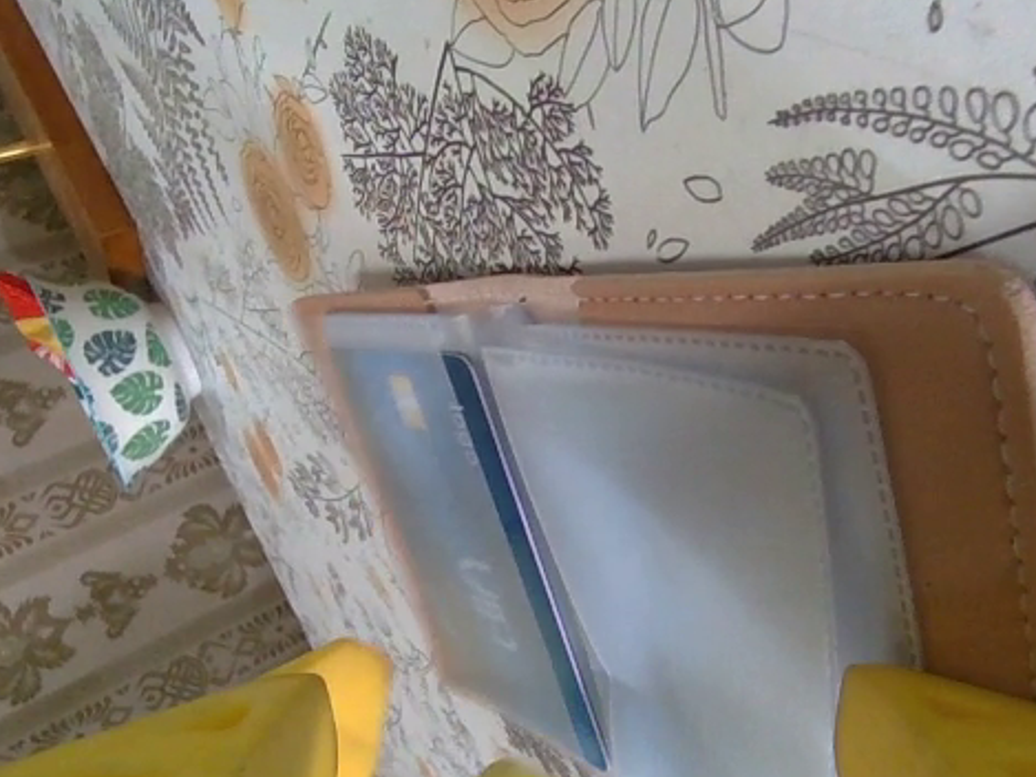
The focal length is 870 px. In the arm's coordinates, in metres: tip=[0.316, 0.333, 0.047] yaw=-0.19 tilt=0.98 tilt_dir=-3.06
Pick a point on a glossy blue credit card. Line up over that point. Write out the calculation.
Glossy blue credit card: pixel (420, 402)
Where the gripper would land: (766, 596)
Gap right in the image ≈ -0.078 m
Gap up in the image ≈ -0.015 m (measured in the arm's xy plane; from this camera angle, the point appears above the landing spot)
Image right, in the arm's axes = (cos(yaw), sin(yaw)) = (cos(-0.19), sin(-0.19)) = (0.982, -0.189)
Image up, in the arm's axes = (-sin(yaw), cos(yaw)) = (0.189, 0.982)
Move = gap right · image right + gap up · image up = -0.078 · (0.982, -0.189) + (-0.015) · (0.189, 0.982) = (-0.079, 0.000) m
Target = tip + move = (0.316, 0.333) + (-0.079, 0.000) = (0.237, 0.333) m
Distance to move = √((-0.079)² + 0.000²) = 0.079 m
Lined up already (within 0.02 m)? 0.079 ≥ 0.02, so no
